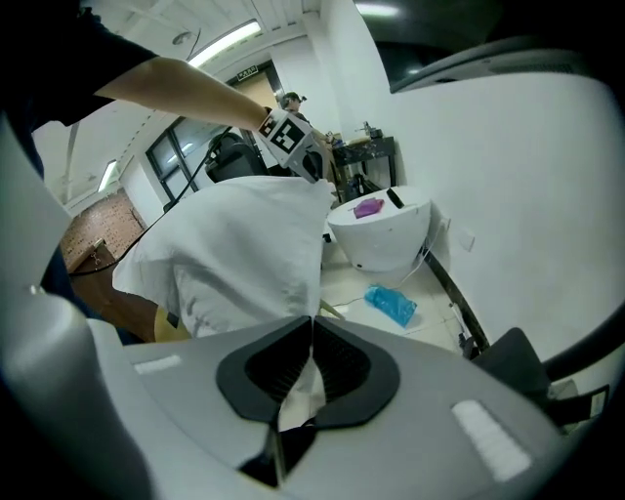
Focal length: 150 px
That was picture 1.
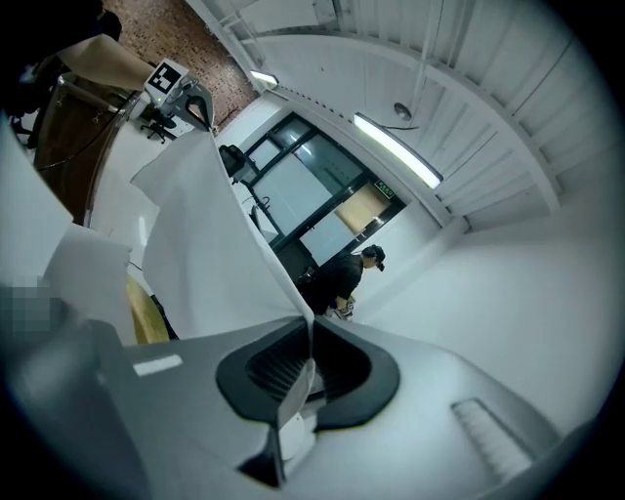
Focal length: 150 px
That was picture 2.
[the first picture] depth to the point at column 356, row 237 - 87 cm.
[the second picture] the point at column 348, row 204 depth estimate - 253 cm.
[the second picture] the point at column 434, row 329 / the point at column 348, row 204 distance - 222 cm.
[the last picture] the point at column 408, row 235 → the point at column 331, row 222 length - 126 cm.
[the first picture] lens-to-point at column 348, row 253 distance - 102 cm.
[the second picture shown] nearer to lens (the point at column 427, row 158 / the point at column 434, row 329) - The point at column 434, row 329.
